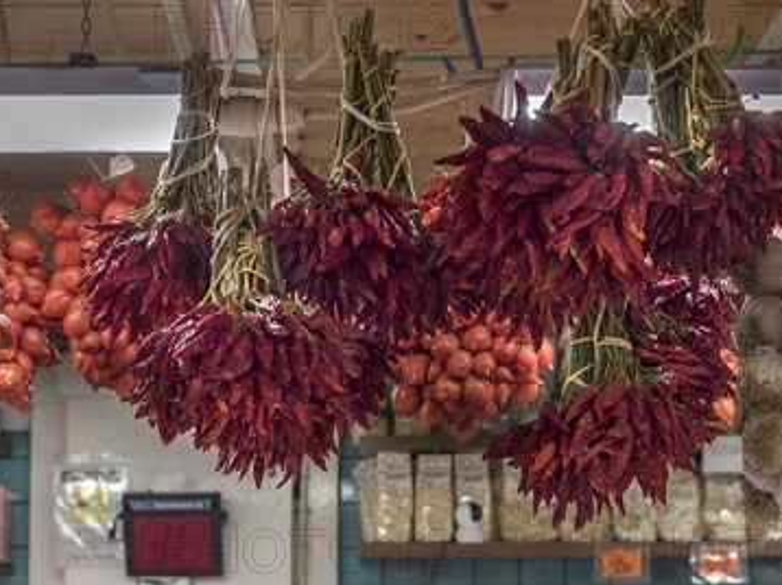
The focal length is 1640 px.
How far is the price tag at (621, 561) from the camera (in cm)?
544.5
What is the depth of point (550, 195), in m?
2.00
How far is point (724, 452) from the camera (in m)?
5.62
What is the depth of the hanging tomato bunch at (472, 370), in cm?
306.1
